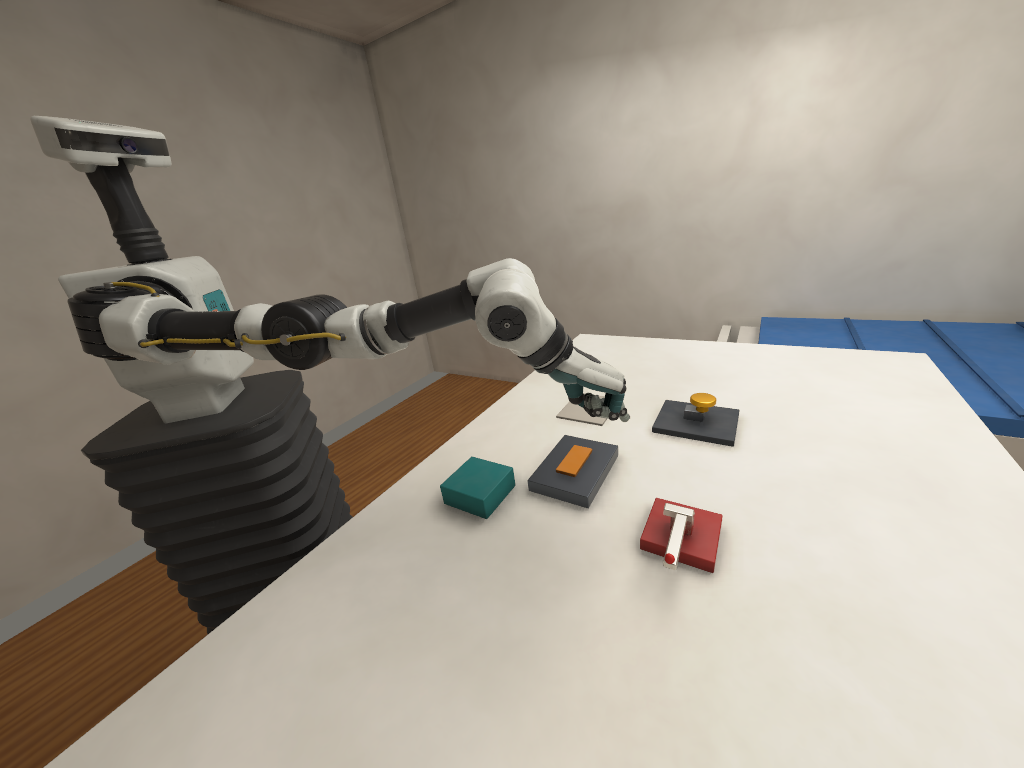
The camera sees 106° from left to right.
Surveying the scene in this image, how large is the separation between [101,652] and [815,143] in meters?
3.923

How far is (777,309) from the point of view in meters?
2.291

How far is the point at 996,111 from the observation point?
5.298 feet

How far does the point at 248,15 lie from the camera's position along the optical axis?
2.330 meters

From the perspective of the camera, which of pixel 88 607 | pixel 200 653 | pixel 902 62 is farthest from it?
pixel 88 607

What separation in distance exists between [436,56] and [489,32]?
453 millimetres

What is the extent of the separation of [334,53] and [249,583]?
11.392 feet

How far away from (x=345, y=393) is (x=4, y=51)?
2.279m

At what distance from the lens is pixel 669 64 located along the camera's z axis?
6.861 ft

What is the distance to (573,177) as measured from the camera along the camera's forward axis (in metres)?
2.577

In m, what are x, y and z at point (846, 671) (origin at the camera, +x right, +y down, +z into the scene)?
(0.356, 0.306, 0.414)

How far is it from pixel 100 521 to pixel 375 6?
11.131 feet

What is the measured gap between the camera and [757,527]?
0.598 meters

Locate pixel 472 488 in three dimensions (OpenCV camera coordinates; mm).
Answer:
(-70, 186, 696)

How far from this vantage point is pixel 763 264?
88.07 inches

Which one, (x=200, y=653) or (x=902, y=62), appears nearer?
(x=200, y=653)

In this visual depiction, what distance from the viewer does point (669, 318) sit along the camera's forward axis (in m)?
2.628

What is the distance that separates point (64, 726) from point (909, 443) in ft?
8.550

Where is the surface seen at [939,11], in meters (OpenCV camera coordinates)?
(1.741, -1.517, 1.587)

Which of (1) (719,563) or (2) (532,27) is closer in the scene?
(1) (719,563)

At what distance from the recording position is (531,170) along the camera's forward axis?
2701 millimetres

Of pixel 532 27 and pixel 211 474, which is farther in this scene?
pixel 532 27

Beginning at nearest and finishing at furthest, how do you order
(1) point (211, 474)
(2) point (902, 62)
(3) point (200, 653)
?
(3) point (200, 653), (1) point (211, 474), (2) point (902, 62)
